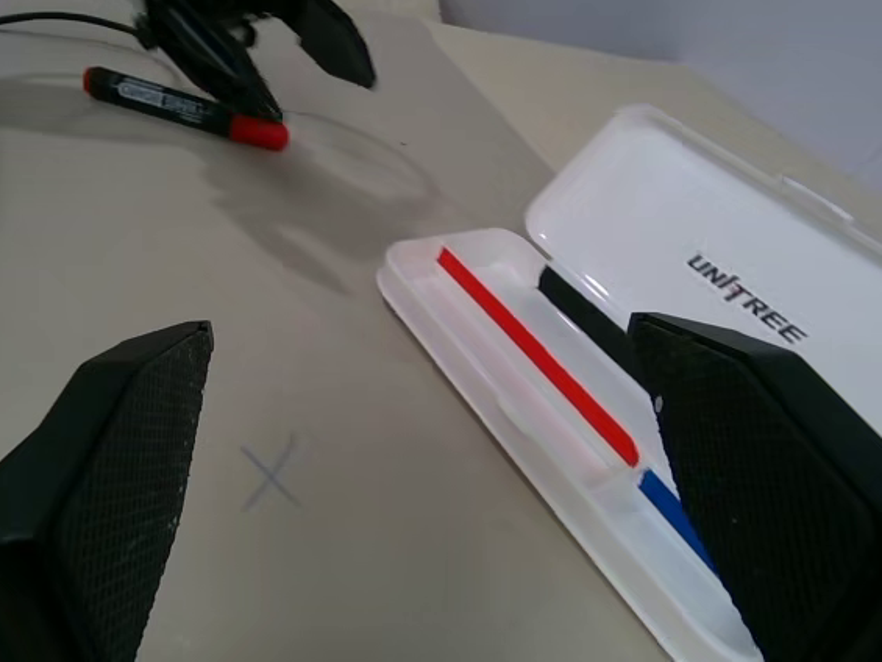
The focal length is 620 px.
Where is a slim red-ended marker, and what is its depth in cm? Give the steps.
Location: (106, 85)
Edges: (83, 78), (287, 140)
Apparent span = sqrt((287 - 83)**2 + (140 - 78)**2) = 213 px
Physical span ~ 13.0 cm
Distance = focal length * physical span / apparent span = 620 * 13.0 / 213 = 37.8 cm
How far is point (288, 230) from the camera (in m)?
0.329
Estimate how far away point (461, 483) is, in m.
0.225
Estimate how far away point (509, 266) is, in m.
0.347
